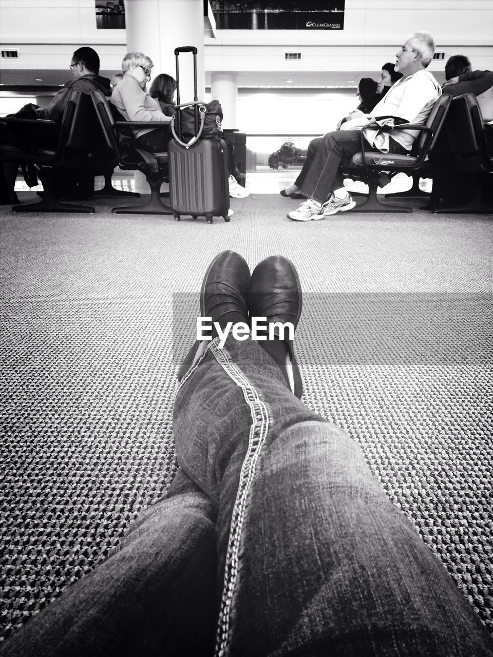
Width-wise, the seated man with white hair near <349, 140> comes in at 0.47 metres.
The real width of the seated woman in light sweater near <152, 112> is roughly 0.43 metres.
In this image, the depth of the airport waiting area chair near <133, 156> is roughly 3.60 metres.
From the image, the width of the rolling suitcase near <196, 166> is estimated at 0.38 metres.
